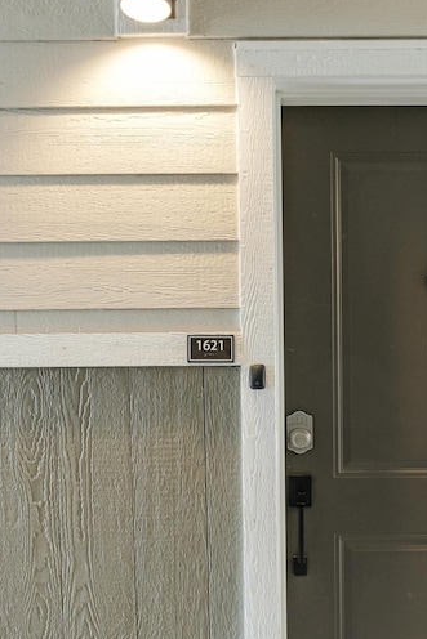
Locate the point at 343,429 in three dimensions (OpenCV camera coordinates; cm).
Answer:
(36, 30, 215)

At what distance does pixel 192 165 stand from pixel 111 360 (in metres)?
0.55

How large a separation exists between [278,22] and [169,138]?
0.40m

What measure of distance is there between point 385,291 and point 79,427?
35.4 inches

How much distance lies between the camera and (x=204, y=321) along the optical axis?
2.10m

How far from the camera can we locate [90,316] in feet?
6.95

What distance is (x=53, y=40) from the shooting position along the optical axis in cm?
215

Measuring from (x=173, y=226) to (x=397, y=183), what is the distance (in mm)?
618

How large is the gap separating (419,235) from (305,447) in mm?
660

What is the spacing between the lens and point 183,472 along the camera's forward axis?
2.09m

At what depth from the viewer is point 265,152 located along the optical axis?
2.08 m

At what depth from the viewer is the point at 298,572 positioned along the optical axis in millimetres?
2120

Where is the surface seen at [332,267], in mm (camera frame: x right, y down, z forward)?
(324, -141, 2163)

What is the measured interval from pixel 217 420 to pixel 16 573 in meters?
0.67

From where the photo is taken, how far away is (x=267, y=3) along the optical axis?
2.10m

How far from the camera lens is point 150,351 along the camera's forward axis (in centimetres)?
208

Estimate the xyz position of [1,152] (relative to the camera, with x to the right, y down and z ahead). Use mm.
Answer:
(-538, -423, 2148)

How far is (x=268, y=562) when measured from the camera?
2024 millimetres
